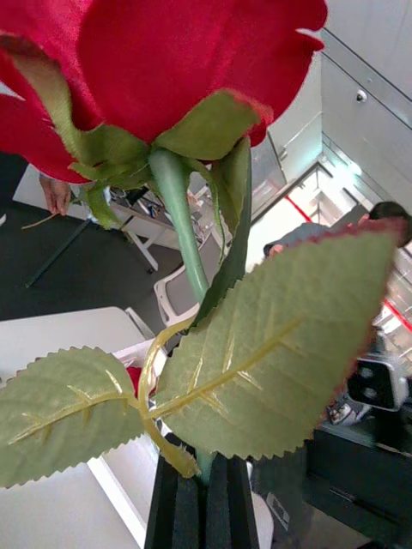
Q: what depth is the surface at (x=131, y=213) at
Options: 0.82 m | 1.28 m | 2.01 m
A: 2.01 m
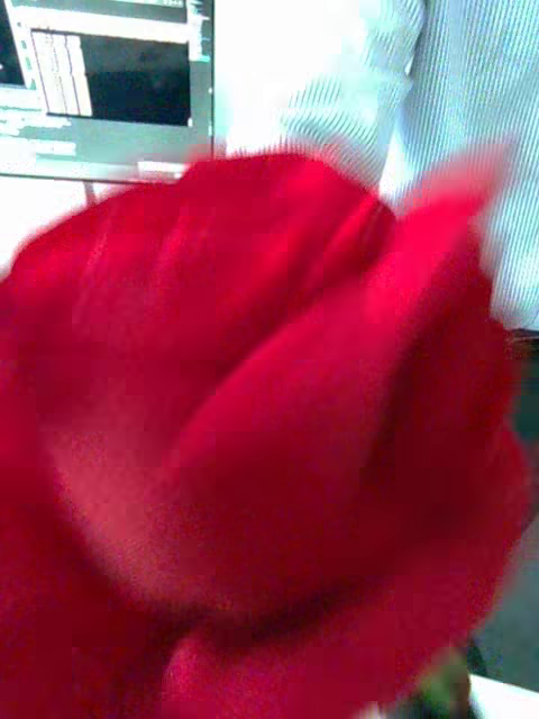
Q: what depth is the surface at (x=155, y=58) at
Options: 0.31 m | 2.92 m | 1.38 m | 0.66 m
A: 1.38 m
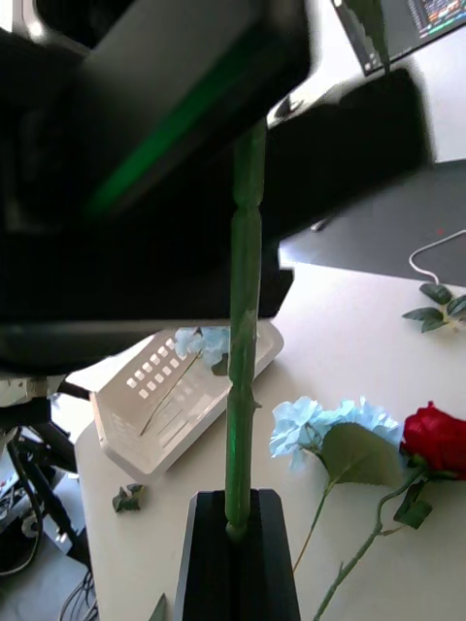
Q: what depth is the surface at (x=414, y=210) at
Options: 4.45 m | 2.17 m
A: 2.17 m
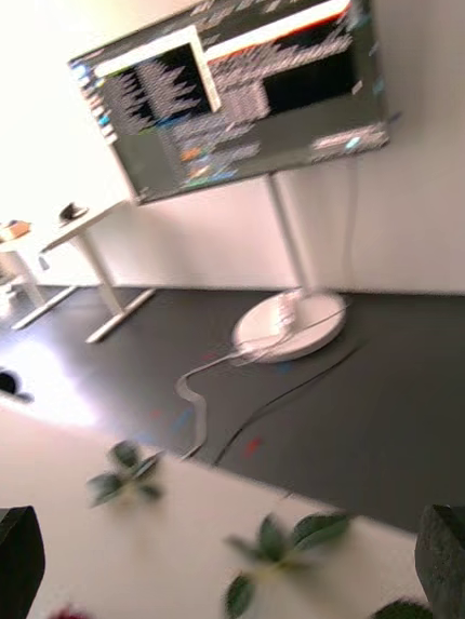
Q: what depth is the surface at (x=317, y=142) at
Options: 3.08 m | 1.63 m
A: 1.63 m
